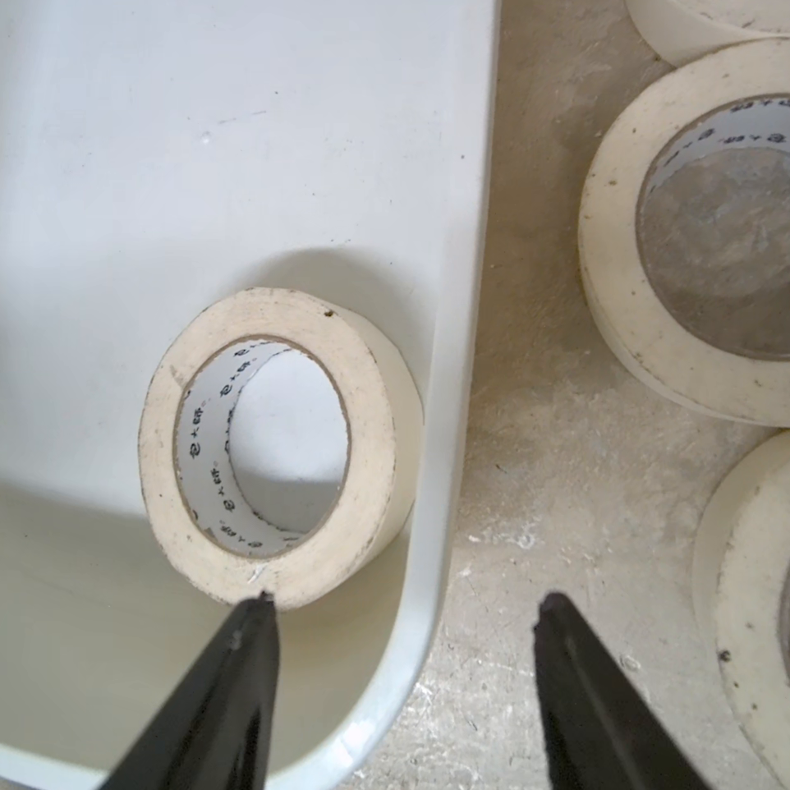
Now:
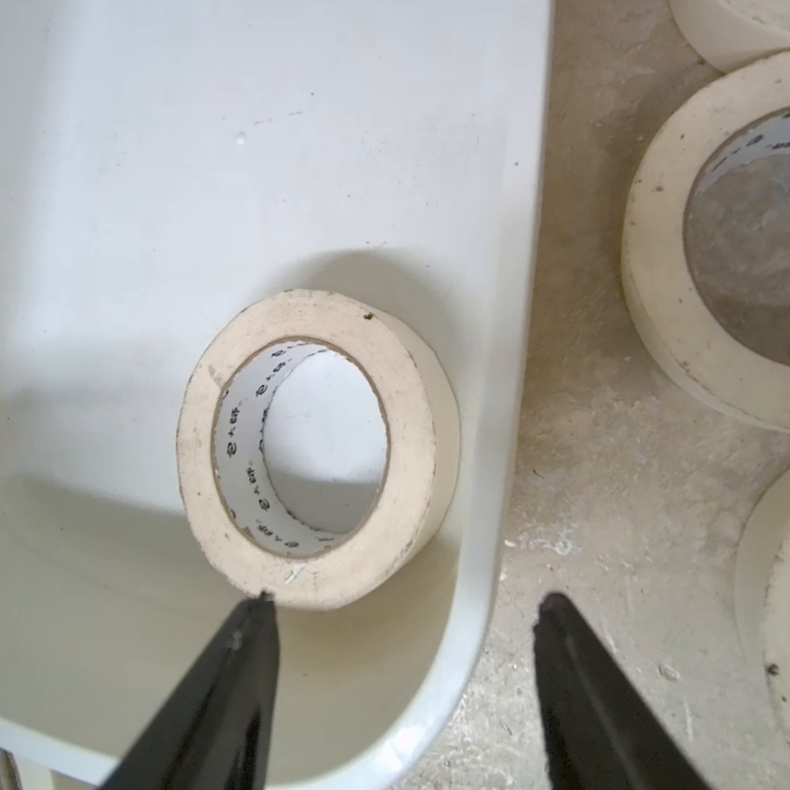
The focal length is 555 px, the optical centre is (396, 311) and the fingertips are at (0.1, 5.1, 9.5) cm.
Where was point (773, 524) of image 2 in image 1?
[724, 512]
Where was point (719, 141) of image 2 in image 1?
[670, 135]
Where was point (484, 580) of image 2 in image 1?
[432, 573]
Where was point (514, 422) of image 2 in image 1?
[462, 414]
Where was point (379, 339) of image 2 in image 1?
[340, 336]
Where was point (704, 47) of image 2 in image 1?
[657, 43]
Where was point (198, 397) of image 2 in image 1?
[160, 398]
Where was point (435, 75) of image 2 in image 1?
[397, 73]
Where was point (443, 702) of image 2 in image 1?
[392, 696]
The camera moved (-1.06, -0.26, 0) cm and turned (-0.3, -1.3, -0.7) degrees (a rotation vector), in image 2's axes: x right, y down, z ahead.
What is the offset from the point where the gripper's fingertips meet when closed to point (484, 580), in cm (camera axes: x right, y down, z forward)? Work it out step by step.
In image 1: (432, 573)
Lens distortion: small
Corrected for the turn = (432, 573) rotated by (0.3, 1.3, 0.7) degrees = (441, 570)
Shift in x = 441 − 484 = -43 px
Pixels from centre = 441 − 396 = 45 px
Depth = (focal length × move right − pixels from centre × move ahead) / shift = (555 × (-1.06) − 45 × 0) / (-43) = (-588.3 − 0) / (-43) = -588.3 / (-43) = 13.7 cm
Right of the camera ≈ 2.2 cm
Down from the camera ≈ 6.2 cm
Offset = (right, down, depth) − fingertips = (2.2, 6.2, 13.7) − (0.1, 5.1, 9.5) = (2.1, 1.1, 4.2) cm
Between the fingers? no
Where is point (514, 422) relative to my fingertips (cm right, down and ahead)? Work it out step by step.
In image 1: (462, 414)
Lens distortion: small
Corrected for the turn = (462, 414) rotated by (0.3, 1.3, 0.7) degrees = (473, 412)
Shift in x = 473 − 514 = -41 px
Pixels from centre = 473 − 396 = 77 px
Depth = (focal length × move right − pixels from centre × move ahead) / shift = (555 × (-1.06) − 77 × 0) / (-41) = (-588.3 − 0) / (-41) = -588.3 / (-41) = 14.3 cm
Right of the camera ≈ 3.0 cm
Down from the camera ≈ 2.7 cm
Offset = (right, down, depth) − fingertips = (3.0, 2.7, 14.3) − (0.1, 5.1, 9.5) = (2.9, -2.4, 4.8) cm
Between the fingers? no
